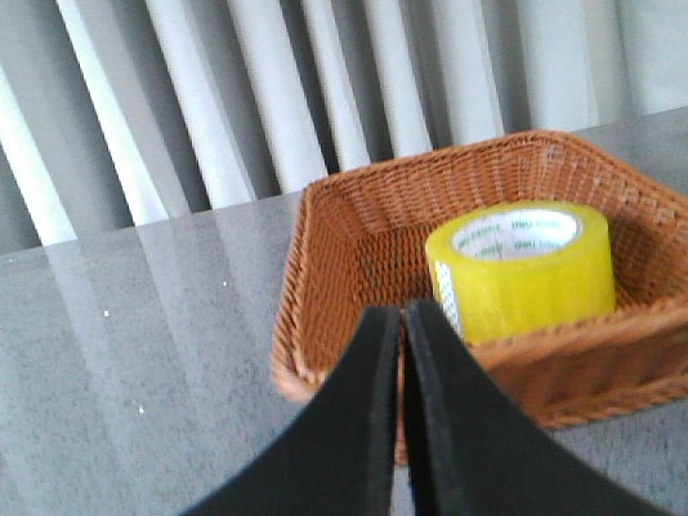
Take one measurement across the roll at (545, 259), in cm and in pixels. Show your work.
Actual span ≈ 10.4 cm
Endpoints: (432, 287), (608, 245)
Span in pixels = √((608 − 432)² + (287 − 245)²) = 181 px
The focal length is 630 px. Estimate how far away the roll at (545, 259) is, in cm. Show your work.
Depth = focal length × actual span / span in pixels = 630 × 10.4 / 181 = 36.2 cm
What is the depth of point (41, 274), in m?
0.663
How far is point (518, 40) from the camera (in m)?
0.790
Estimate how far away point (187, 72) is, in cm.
72.8
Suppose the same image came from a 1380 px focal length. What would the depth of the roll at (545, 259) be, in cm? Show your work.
Depth = focal length × actual span / span in pixels = 1380 × 10.4 / 181 = 79.3 cm
